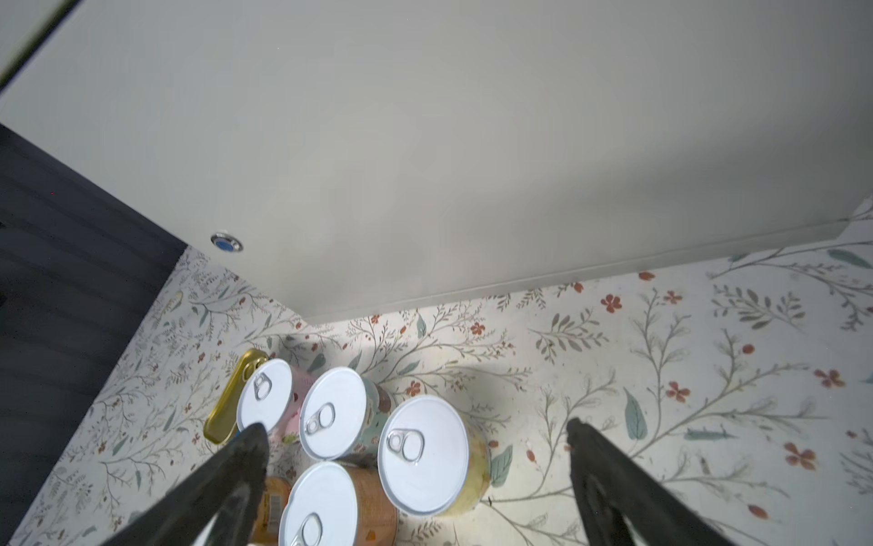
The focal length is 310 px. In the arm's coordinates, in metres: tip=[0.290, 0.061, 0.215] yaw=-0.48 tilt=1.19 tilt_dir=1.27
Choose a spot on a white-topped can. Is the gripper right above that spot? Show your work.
White-topped can: at (434, 463)
Where the gripper would land: (525, 495)
Gap right in the picture ≈ -0.053 m
Gap up in the picture ≈ 0.017 m
Picture right, in the arm's axes = (cos(yaw), sin(yaw)) = (cos(-0.48), sin(-0.48)) = (0.887, -0.462)
Picture up, in the arm's axes = (-sin(yaw), cos(yaw)) = (0.462, 0.887)
Move = gap right × picture right + gap up × picture up = -0.053 × (0.887, -0.462) + 0.017 × (0.462, 0.887) = (-0.039, 0.040) m
Goal = tip + move = (0.290, 0.061) + (-0.039, 0.040) = (0.251, 0.101) m
Length of the move = √((-0.039)² + 0.040²) = 0.056 m
Lined up (within 0.02 m)? 0.056 ≥ 0.02, so no
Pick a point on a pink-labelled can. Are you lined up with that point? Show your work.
Pink-labelled can: at (277, 387)
Where the gripper would land: (525, 495)
Gap right in the picture ≈ -0.230 m
Gap up in the picture ≈ 0.095 m
Picture right, in the arm's axes = (cos(yaw), sin(yaw)) = (cos(-0.48), sin(-0.48)) = (0.887, -0.462)
Picture up, in the arm's axes = (-sin(yaw), cos(yaw)) = (0.462, 0.887)
Move = gap right × picture right + gap up × picture up = -0.230 × (0.887, -0.462) + 0.095 × (0.462, 0.887) = (-0.160, 0.191) m
Goal = tip + move = (0.290, 0.061) + (-0.160, 0.191) = (0.130, 0.252) m
Length of the move = √((-0.160)² + 0.191²) = 0.249 m
Lined up (within 0.02 m)? 0.249 ≥ 0.02, so no
